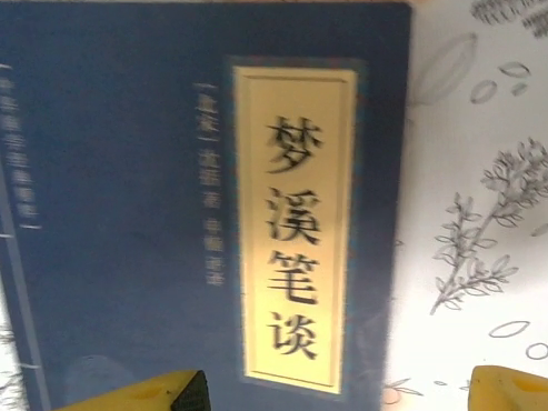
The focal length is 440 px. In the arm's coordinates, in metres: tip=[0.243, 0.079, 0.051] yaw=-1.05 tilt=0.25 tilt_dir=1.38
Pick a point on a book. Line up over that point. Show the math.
Book: at (189, 161)
Going straight down, the gripper lands at: (359, 309)
Error right in the picture ≈ -0.046 m
Error up in the picture ≈ 0.045 m
Picture right, in the arm's axes = (cos(yaw), sin(yaw)) = (cos(-1.05), sin(-1.05)) = (0.498, -0.867)
Picture up, in the arm's axes = (-sin(yaw), cos(yaw)) = (0.867, 0.498)
Move = error right × picture right + error up × picture up = -0.046 × (0.498, -0.867) + 0.045 × (0.867, 0.498) = (0.016, 0.062) m
Target = tip + move = (0.243, 0.079) + (0.016, 0.062) = (0.259, 0.141) m
Length of the move = √(0.016² + 0.062²) = 0.064 m
Lined up to begin with (within 0.02 m)? 0.064 ≥ 0.02, so no
